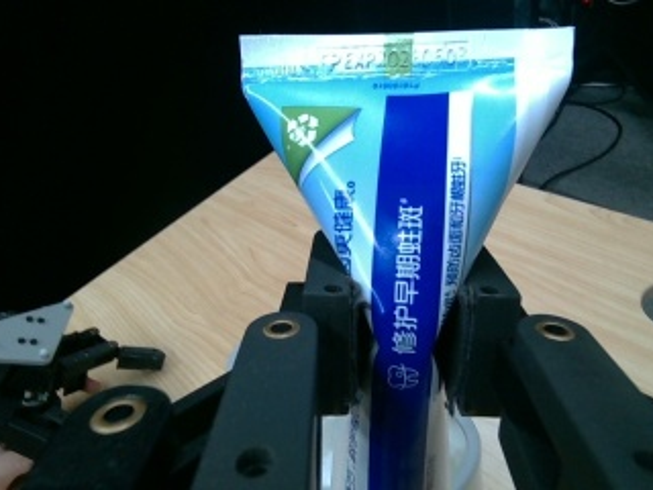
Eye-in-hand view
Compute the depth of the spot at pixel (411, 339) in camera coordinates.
roughly 8.1 cm
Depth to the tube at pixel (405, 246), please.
roughly 7.8 cm
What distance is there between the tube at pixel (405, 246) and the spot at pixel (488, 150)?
roughly 2.2 cm
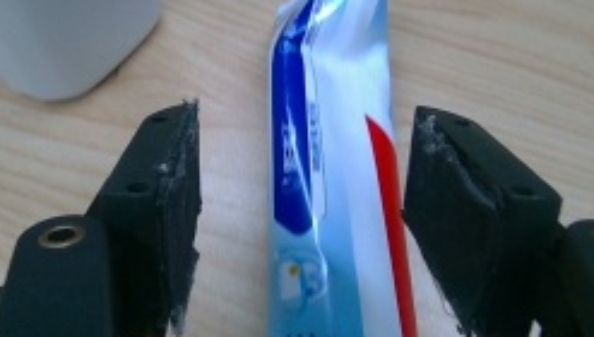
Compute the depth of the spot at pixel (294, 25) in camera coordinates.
roughly 16.6 cm
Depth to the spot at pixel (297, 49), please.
roughly 16.3 cm
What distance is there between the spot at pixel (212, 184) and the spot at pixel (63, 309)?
roughly 12.3 cm
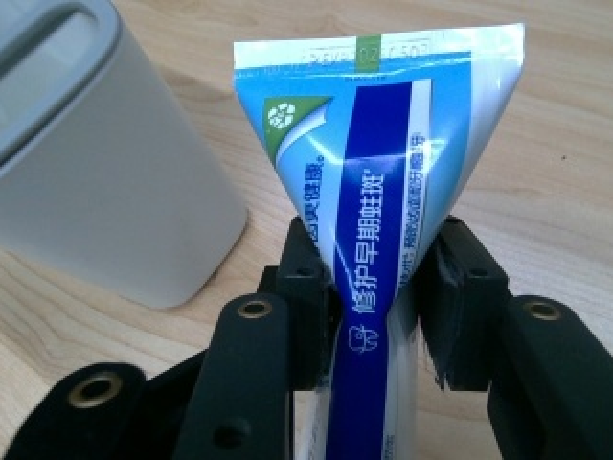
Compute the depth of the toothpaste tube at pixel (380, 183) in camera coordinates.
roughly 7.5 cm
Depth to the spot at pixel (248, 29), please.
roughly 27.6 cm
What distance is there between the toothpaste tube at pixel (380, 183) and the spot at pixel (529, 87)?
roughly 18.1 cm
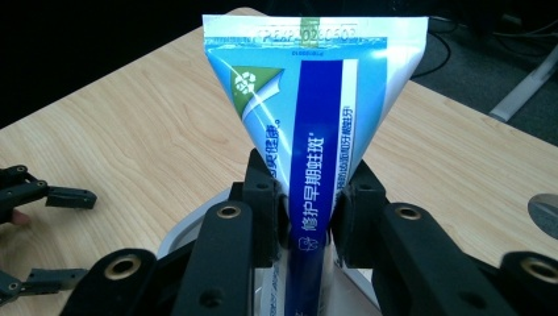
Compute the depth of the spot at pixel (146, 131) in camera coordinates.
roughly 35.4 cm
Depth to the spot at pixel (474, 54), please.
roughly 142.5 cm
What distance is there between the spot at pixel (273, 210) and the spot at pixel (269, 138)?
roughly 2.0 cm
